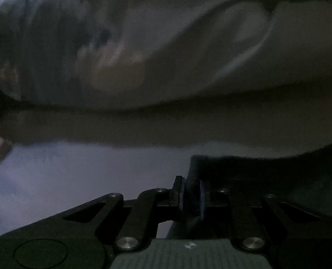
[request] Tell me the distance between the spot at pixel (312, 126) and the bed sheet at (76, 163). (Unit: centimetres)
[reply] roughly 27.9 cm
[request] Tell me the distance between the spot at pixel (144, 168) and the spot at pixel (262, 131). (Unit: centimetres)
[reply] roughly 13.4 cm
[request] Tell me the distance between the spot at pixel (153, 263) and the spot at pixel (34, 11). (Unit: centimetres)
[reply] roughly 31.7 cm
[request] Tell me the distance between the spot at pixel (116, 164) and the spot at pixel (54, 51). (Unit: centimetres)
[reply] roughly 16.4 cm
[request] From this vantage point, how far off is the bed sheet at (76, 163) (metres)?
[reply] roughly 0.213 m
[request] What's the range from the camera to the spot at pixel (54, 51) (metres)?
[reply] roughly 0.230 m
